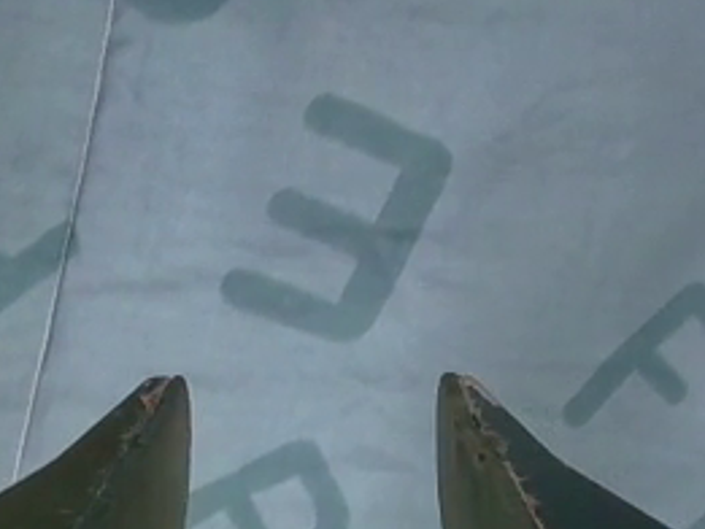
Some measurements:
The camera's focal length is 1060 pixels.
pixel (36,344) depth from viewpoint:
25.7 centimetres
measured distance pixel (495,419) to pixel (387,71):
14.7 centimetres
pixel (387,71)/pixel (495,419) farther from lens:
Pixel (387,71)
deeper of pixel (114,14) and pixel (533,524):
Pixel (114,14)
